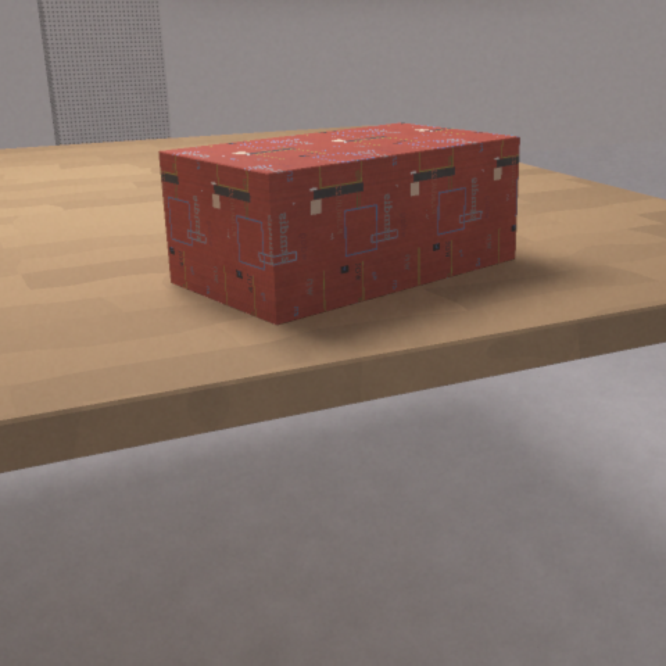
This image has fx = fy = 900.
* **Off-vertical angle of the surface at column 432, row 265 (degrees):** 0°
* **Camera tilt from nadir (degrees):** 70°
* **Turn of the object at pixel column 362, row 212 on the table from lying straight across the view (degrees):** 39°
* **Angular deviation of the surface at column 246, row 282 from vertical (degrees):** 0°
